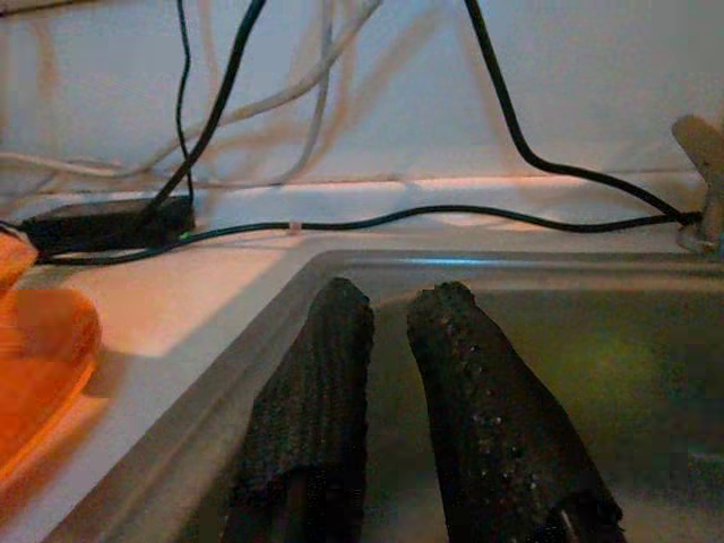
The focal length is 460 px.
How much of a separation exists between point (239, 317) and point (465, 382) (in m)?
0.21

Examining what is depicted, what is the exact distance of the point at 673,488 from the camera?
302 millimetres

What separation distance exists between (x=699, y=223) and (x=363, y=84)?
24.2 centimetres

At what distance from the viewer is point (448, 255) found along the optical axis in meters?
0.31

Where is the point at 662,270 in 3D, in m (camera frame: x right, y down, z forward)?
(0.182, 0.001, 0.271)

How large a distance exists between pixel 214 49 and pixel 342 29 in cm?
12.2

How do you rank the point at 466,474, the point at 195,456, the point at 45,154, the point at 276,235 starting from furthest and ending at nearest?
the point at 45,154
the point at 276,235
the point at 195,456
the point at 466,474

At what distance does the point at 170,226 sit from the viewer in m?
0.38

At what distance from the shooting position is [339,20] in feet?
1.01

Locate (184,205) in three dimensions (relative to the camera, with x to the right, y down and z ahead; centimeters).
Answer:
(-15.1, -5.5, 39.1)

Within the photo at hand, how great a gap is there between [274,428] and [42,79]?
0.48 m

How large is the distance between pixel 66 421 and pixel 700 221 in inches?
13.86

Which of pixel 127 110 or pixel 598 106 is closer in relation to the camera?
pixel 598 106

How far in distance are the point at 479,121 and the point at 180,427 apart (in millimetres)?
282

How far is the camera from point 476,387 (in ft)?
0.22

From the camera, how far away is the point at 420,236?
34.4 centimetres

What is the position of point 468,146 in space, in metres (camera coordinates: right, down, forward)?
(0.083, -0.094, 0.347)

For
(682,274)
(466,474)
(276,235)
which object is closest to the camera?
(466,474)

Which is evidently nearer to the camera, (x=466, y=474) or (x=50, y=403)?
(x=466, y=474)

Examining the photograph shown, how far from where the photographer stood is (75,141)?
42.4 centimetres

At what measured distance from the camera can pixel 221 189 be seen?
40.7cm

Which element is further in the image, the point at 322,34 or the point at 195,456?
the point at 322,34

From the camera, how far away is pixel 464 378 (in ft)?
0.23
